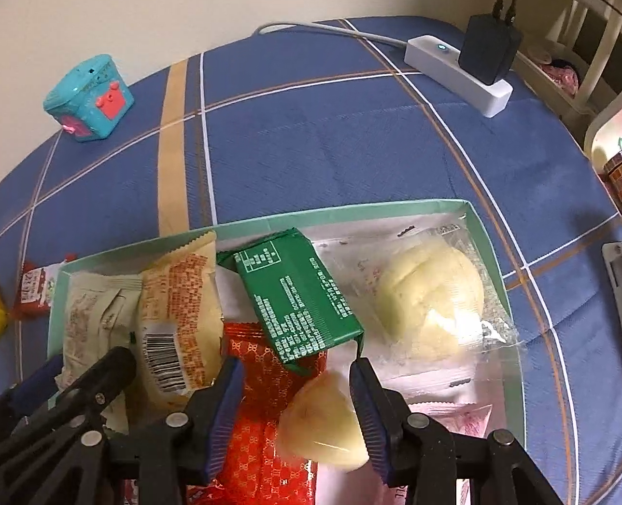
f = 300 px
* **the point at x=426, y=201 depth value:** 16.0 cm
* **the point at x=63, y=229 to the point at x=249, y=469 straight line:** 26.7 cm
* **distance camera to the point at x=337, y=328:** 12.7 cm
* **nearest pick (the point at x=531, y=159, the point at x=249, y=469):** the point at x=249, y=469
